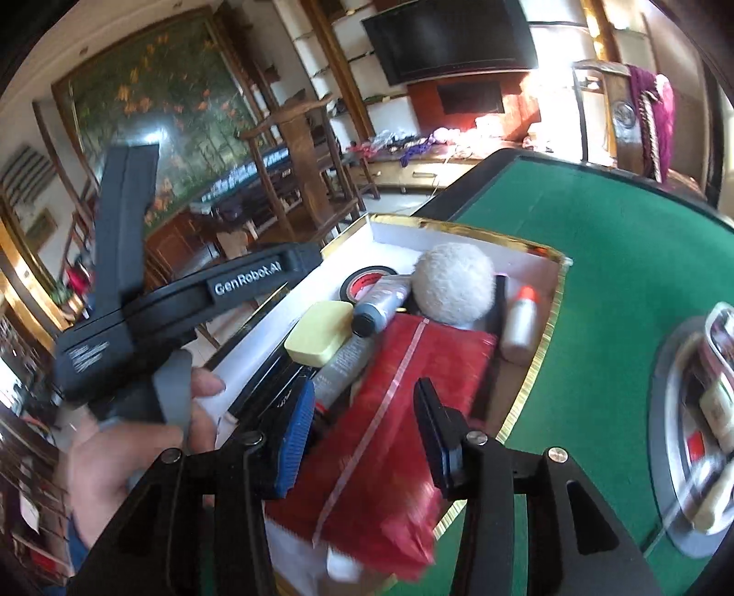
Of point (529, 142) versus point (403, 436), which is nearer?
point (403, 436)

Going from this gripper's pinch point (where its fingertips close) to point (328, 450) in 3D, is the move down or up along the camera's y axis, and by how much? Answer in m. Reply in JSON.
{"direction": "down", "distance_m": 0.034}

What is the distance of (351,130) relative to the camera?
7.987 feet

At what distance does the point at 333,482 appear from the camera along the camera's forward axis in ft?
0.381

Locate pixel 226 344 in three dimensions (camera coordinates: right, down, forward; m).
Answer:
(-0.131, 0.031, 0.248)

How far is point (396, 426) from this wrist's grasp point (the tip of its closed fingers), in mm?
29

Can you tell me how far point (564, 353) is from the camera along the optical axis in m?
0.183

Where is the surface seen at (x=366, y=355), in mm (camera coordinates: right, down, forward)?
(2, 33, 205)

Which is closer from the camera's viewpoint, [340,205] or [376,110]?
[340,205]

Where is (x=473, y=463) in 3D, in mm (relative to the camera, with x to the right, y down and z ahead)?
(32, 45, 70)

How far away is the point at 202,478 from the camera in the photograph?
6.3 cm

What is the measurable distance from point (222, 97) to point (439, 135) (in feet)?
7.333

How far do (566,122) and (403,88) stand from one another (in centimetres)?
133.6

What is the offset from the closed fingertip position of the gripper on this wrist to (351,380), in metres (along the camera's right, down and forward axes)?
(-0.010, 0.012, 0.067)

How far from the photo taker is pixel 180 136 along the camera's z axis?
1.954 meters

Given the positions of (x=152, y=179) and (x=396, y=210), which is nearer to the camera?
(x=152, y=179)

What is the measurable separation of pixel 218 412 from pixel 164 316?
187 millimetres

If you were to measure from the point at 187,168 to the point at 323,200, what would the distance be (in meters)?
2.111

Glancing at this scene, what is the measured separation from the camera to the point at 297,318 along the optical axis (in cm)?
29.4

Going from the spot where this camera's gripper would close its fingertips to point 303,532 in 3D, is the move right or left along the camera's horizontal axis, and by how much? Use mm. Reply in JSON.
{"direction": "left", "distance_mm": 30}

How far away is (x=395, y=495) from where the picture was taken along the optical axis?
11.1 cm

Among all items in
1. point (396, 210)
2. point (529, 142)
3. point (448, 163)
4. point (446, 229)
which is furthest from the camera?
point (396, 210)

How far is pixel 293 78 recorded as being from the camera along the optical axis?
88.43 inches

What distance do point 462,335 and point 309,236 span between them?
1.002m

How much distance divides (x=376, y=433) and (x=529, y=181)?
1.502 feet

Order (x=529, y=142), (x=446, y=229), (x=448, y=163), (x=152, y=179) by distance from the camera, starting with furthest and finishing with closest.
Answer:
(x=448, y=163)
(x=529, y=142)
(x=446, y=229)
(x=152, y=179)

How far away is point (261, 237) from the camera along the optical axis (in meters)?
1.299
